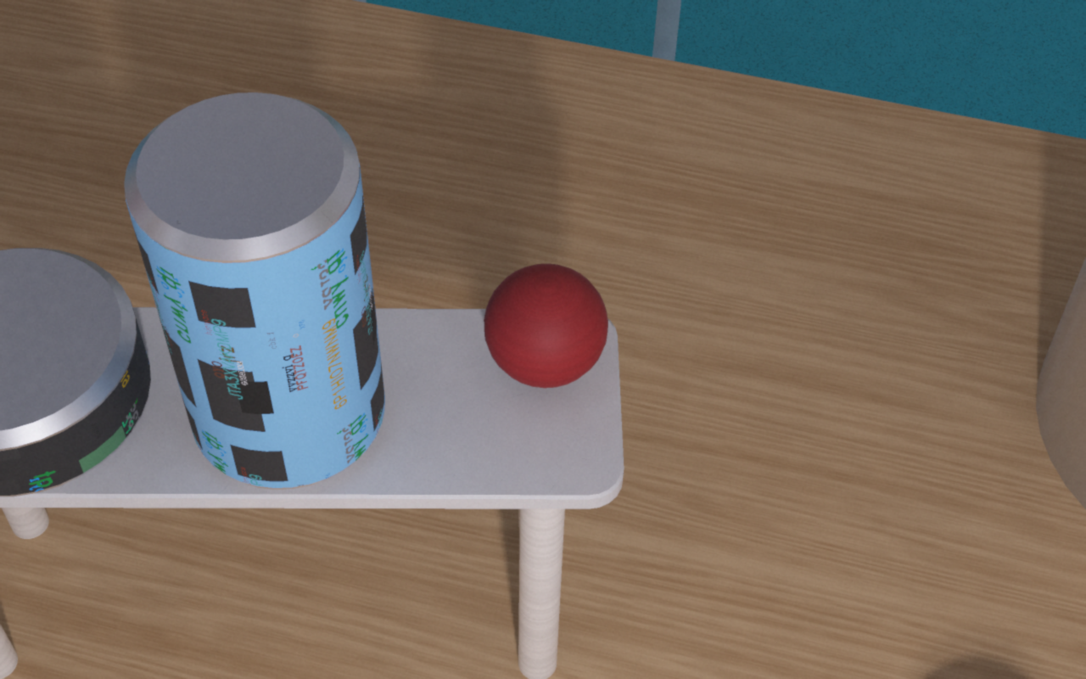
Report the depth difference of the spot at (x=536, y=634) with respect to the can at (x=262, y=284). Report lengths in cm. A rough figure will do. Answer in JSON.
Answer: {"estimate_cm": 16}
Which is at less depth: the spot at (x=93, y=401) or the spot at (x=620, y=502)? Answer in JSON.
Answer: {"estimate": "spot at (x=93, y=401)"}
What distance is the spot at (x=344, y=159) from the camera at (cm)? A rough figure will do. Answer in JSON.
Answer: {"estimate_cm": 43}
farther from camera: the ball at (x=545, y=325) than the spot at (x=436, y=136)? Answer in JSON.
Answer: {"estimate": false}
